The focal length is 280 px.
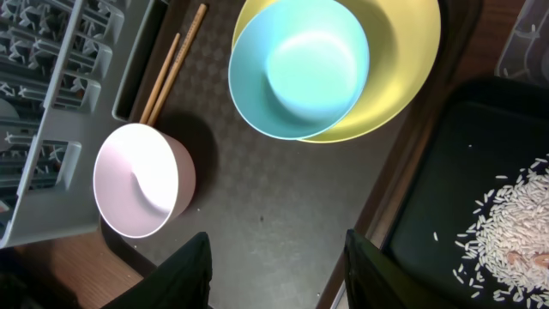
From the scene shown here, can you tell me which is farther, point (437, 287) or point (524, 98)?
point (437, 287)

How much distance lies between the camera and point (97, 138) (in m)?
0.32

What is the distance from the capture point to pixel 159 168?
33.4 cm

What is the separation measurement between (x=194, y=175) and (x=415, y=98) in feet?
0.77

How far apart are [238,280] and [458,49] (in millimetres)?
299

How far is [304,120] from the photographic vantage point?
10.50 inches

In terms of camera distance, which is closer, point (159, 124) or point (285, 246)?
point (285, 246)

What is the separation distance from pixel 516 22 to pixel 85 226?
492mm

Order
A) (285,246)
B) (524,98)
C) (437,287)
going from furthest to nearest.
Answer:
(285,246) → (437,287) → (524,98)

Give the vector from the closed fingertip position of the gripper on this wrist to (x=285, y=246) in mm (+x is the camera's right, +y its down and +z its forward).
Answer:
(13, 59, 183)

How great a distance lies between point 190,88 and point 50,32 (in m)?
0.26

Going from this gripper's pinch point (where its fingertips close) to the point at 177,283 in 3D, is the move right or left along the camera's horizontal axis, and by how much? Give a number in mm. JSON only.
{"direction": "left", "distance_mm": 22}

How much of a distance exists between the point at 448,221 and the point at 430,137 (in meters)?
0.07

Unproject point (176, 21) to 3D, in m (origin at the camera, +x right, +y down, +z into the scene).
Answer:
(-0.114, -0.158, 0.330)

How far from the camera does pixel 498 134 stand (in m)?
0.22

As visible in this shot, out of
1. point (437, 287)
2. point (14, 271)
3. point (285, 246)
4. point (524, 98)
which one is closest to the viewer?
point (524, 98)

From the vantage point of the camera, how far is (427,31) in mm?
222

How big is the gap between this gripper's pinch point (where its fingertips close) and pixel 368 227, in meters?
0.18

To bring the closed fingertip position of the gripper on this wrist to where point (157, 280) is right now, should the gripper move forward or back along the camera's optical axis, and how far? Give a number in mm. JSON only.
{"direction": "back", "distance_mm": 32}

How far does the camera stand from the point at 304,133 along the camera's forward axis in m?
0.23

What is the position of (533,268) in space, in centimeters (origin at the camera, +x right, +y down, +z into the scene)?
(19.3, 8.5, 20.4)

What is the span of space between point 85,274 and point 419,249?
16.53 inches

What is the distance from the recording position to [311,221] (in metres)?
0.27

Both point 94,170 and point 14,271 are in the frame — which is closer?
point 94,170

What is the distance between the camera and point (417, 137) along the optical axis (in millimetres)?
237

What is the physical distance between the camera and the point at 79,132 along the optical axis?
0.30 meters

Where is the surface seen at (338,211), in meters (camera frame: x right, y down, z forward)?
(0.062, 0.055, 0.260)
